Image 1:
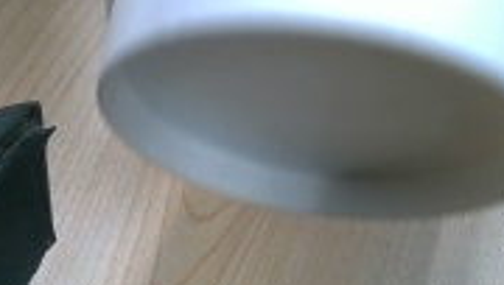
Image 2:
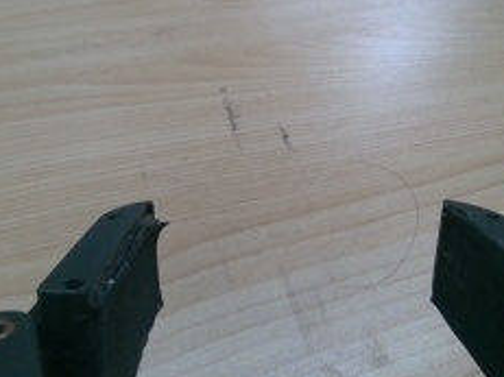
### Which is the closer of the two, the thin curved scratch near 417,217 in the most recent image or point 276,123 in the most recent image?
I'd say the thin curved scratch near 417,217 in the most recent image.

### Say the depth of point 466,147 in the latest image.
I'd estimate 20.9 centimeters.

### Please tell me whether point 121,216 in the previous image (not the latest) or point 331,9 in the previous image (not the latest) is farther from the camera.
I think point 121,216 in the previous image (not the latest).

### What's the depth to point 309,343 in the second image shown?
Somewhere near 15.2 centimeters.

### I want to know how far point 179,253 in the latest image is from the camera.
17.3 centimeters, roughly.

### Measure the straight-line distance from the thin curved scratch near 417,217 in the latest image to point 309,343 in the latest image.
I'd say 6.9 centimeters.

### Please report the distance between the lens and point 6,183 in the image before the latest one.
Point 6,183 in the image before the latest one sits about 7.9 centimeters away.

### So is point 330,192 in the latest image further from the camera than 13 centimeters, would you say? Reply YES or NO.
YES

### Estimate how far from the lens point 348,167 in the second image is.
Somewhere near 20.1 centimeters.

